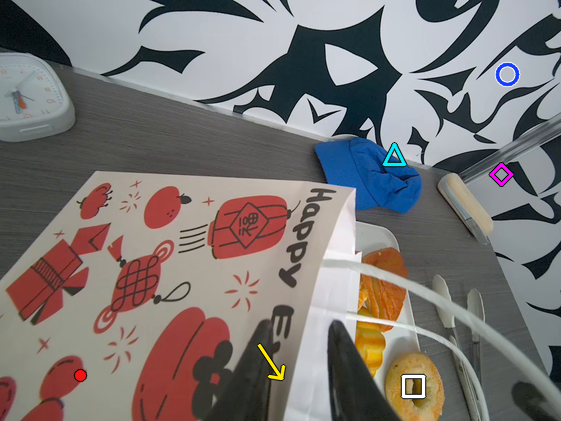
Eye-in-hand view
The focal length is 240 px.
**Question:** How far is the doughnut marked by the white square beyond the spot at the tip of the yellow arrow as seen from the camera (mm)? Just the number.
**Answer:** 279

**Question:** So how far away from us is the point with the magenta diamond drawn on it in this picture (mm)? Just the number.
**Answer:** 667

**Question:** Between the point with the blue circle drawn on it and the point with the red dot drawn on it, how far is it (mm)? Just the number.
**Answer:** 755

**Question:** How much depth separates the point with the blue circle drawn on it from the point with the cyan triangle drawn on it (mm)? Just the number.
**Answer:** 196

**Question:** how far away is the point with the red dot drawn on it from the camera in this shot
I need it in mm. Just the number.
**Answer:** 143

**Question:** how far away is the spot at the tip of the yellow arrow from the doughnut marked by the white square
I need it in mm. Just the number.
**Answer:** 403

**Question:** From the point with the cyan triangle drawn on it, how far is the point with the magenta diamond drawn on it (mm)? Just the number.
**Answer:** 356

